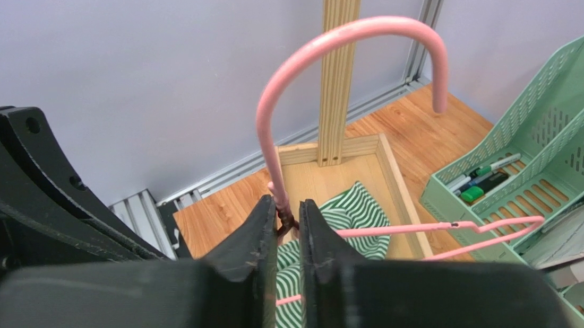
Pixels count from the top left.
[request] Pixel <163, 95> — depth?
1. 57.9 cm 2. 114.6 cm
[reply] 1
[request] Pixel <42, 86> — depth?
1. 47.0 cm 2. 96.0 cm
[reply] 1
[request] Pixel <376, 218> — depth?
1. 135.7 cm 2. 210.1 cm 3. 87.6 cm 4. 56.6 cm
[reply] 4
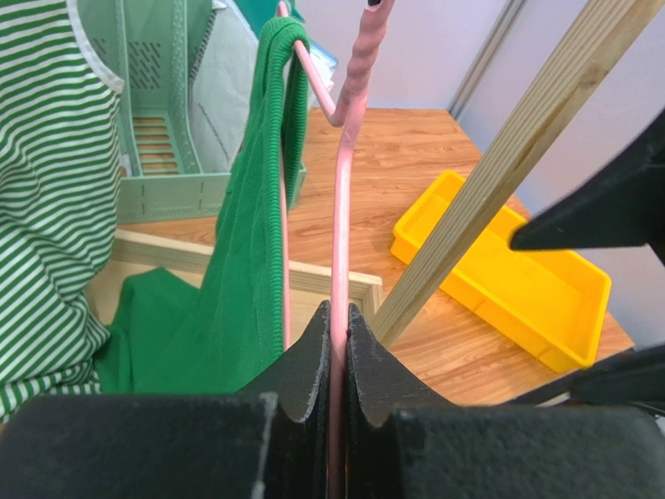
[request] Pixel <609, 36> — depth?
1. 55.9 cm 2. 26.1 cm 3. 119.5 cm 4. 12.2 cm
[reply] 2
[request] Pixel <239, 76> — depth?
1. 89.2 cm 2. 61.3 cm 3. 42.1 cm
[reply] 2
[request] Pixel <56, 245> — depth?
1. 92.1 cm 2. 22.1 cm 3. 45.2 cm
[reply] 3
